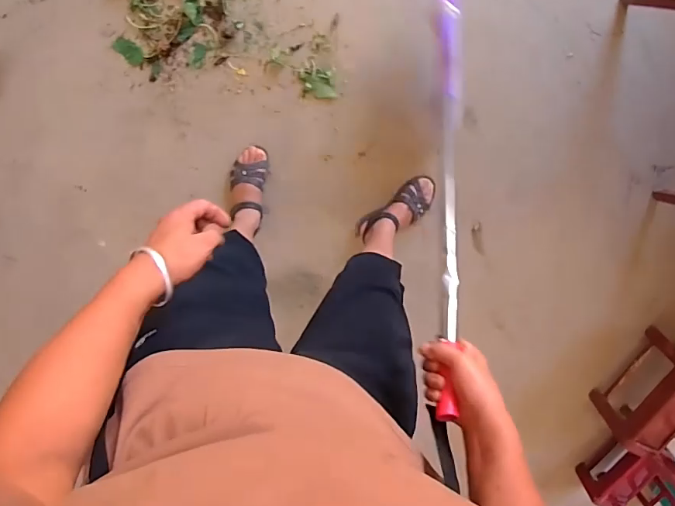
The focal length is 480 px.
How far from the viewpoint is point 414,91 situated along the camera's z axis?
1136mm

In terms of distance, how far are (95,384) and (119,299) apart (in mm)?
83

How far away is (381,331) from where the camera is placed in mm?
700

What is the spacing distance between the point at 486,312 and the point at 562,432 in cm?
69.2

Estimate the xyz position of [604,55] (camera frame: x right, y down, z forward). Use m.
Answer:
(0.766, -0.552, 1.121)

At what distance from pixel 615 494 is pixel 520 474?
1723 mm

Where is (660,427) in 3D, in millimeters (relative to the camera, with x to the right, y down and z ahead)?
(1126, 649, 1320)

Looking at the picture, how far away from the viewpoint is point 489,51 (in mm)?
1108

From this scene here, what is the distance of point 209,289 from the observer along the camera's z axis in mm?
725

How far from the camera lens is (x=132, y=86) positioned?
3.602 ft

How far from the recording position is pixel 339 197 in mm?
1229

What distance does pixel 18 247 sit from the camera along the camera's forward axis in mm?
1270

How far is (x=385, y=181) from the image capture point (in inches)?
48.19

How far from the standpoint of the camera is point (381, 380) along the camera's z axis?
0.613m

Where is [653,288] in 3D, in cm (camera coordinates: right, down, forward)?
(110.7, 15.0, 140.7)
